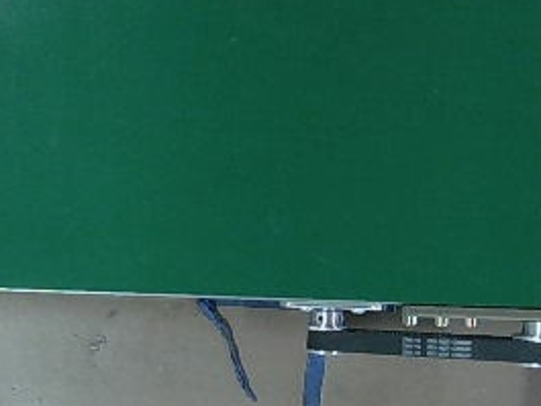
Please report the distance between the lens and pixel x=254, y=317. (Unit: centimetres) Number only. 50.7
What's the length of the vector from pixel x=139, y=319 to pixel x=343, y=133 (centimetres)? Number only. 15.4
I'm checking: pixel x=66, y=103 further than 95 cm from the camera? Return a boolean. False
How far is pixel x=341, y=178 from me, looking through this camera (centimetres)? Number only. 44.1
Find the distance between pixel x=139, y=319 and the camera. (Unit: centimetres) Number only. 50.7
